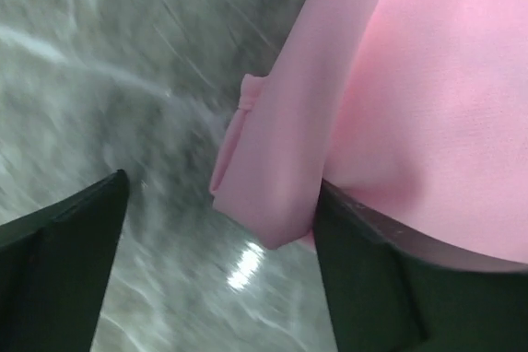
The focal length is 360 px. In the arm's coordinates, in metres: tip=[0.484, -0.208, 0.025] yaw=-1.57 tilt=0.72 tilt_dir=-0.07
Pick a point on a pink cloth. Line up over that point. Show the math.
Pink cloth: pixel (392, 98)
Going straight down, the gripper lands at: (217, 184)
Offset right in the picture ~ 0.067 m
Offset up in the picture ~ 0.037 m
Picture right, in the arm's axes = (cos(yaw), sin(yaw)) = (cos(-1.57), sin(-1.57)) = (0.001, -1.000)
Picture up, in the arm's axes = (-sin(yaw), cos(yaw)) = (1.000, 0.001)
Move = offset right * picture right + offset up * picture up = 0.067 * (0.001, -1.000) + 0.037 * (1.000, 0.001) = (0.037, -0.067) m
Goal = tip + move = (0.484, -0.208) + (0.037, -0.067) = (0.521, -0.275) m
Length of the move = sqrt(0.037**2 + (-0.067)**2) = 0.077 m
Already lined up (within 0.02 m)? 0.077 >= 0.02, so no
